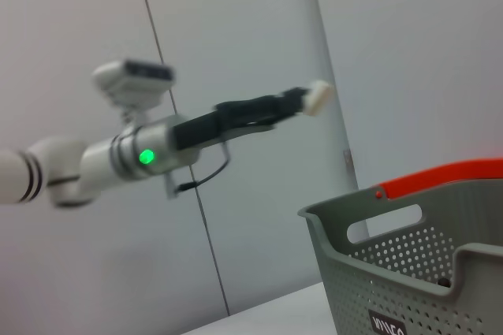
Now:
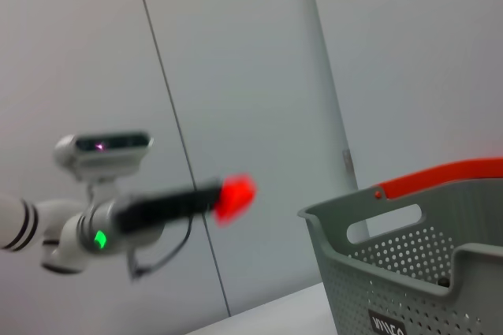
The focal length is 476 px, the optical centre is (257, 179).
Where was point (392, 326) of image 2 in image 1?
[392, 326]
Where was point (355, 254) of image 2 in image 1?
[356, 253]
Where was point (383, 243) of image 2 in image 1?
[383, 243]
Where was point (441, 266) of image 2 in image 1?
[441, 266]
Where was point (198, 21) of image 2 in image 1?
[199, 20]
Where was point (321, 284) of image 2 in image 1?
[321, 283]
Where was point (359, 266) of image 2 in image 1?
[360, 266]
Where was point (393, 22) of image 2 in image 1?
[394, 22]
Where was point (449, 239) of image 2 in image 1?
[450, 239]
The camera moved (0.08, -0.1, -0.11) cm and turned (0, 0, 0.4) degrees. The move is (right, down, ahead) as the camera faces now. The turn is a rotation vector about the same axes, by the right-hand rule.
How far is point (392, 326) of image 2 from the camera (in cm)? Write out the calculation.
Match in image 1: (392, 326)
Lens distortion: small
Without the rotation = (392, 326) rotated by (0, 0, -0.4) degrees = (393, 325)
Shift in x = 393 - 392 = 1 px, too small to triangulate
Estimated depth ≈ 41.2 cm
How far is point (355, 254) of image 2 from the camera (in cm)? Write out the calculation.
Match in image 1: (356, 253)
Lens distortion: small
Without the rotation = (356, 253) rotated by (0, 0, -0.4) degrees = (357, 252)
Shift in x = 357 - 355 = 2 px, too small to triangulate
Estimated depth ≈ 60.4 cm
